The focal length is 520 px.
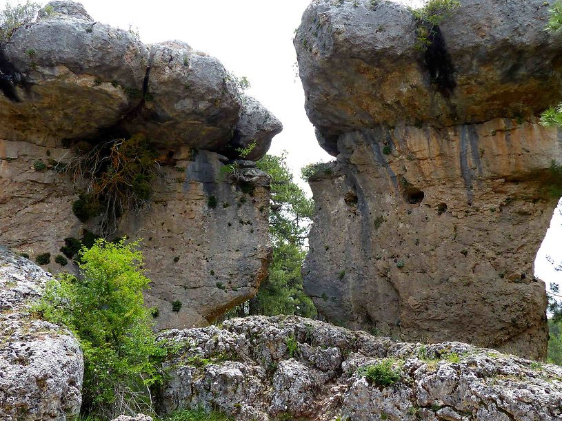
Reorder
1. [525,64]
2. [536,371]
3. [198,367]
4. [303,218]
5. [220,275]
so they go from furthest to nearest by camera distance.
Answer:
[303,218], [220,275], [525,64], [198,367], [536,371]

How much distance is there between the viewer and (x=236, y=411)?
7.55 meters

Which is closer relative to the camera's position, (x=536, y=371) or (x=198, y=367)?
(x=536, y=371)

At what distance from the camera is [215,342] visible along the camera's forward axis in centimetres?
851

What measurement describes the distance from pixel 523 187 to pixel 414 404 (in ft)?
26.1

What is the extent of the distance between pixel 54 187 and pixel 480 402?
11363 millimetres

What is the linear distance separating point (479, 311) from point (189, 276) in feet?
24.2

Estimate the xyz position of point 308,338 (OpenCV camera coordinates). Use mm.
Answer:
(485, 2243, 9141)

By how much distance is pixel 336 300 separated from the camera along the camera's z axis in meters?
13.9

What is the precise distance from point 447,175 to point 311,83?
13.7 ft

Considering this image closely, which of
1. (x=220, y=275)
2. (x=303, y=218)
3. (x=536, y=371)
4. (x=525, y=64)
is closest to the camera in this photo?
(x=536, y=371)

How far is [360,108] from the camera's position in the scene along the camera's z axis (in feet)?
43.9

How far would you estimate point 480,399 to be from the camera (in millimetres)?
6188

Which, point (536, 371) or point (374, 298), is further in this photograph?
point (374, 298)

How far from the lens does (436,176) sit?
13.2m

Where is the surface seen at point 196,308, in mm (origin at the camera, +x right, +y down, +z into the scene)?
(-2199, 2546, 13700)

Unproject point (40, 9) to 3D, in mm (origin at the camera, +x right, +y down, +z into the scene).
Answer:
(-5799, -4859, 12844)

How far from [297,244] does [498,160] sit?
12.0 meters

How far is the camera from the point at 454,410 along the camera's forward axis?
631cm

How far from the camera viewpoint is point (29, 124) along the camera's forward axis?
1316 centimetres

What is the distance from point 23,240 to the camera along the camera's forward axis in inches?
508

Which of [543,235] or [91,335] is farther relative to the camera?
[543,235]

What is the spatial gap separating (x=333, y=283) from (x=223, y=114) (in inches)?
212
